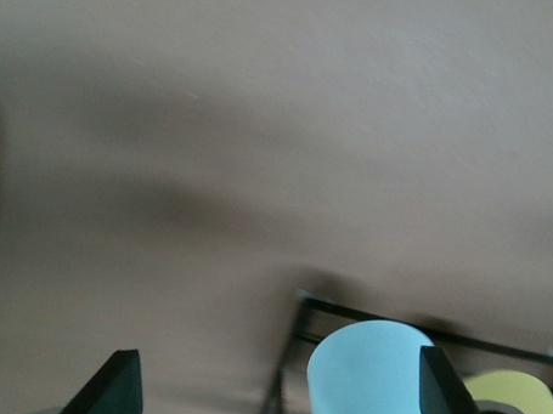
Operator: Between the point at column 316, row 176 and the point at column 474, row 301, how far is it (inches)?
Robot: 6.3 inches
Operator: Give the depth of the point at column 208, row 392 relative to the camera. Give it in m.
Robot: 0.368 metres
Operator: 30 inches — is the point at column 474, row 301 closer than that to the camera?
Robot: yep
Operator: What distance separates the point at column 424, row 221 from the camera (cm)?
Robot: 33.6 centimetres
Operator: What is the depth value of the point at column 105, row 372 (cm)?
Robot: 14.0 centimetres
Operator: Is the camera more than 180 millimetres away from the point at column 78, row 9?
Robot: yep
